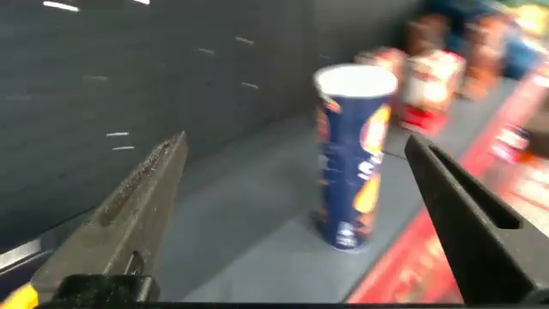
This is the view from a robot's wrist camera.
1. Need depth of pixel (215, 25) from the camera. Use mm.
377 millimeters
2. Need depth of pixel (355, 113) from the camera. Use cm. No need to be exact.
26 centimeters
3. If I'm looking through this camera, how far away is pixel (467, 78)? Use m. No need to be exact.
0.69 meters
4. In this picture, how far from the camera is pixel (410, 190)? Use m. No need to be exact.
0.42 meters
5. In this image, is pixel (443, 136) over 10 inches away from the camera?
yes
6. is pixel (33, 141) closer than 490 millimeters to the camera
yes
